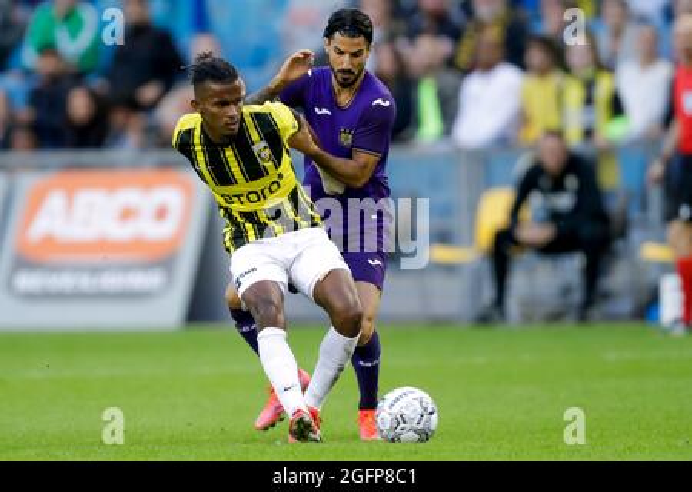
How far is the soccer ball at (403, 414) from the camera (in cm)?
935.9
